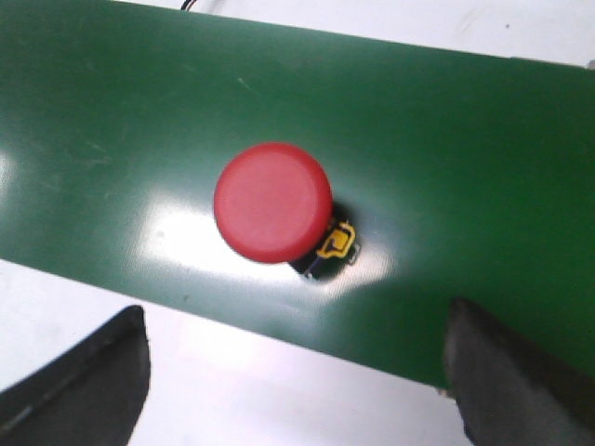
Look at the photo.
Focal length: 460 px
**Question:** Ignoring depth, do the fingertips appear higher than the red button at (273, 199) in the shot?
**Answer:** Nope.

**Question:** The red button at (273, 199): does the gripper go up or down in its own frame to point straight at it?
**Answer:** Up.

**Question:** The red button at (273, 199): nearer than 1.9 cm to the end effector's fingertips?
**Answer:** Nope.

